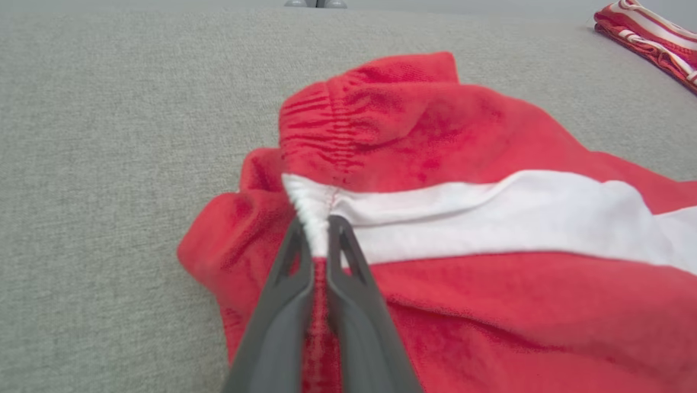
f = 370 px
sensor-to-spot at pixel (377,182) distance (centimetres) = 12
depth offset the spot at pixel (196,146) relative to the spot at pixel (143,322) (centimetres) = 5
farther target (the spot at pixel (78,289), the spot at pixel (240,1)) = spot at pixel (240,1)
the spot at pixel (365,37) range from camera (centimetres) = 30
the spot at pixel (122,33) depth (centimetres) = 24
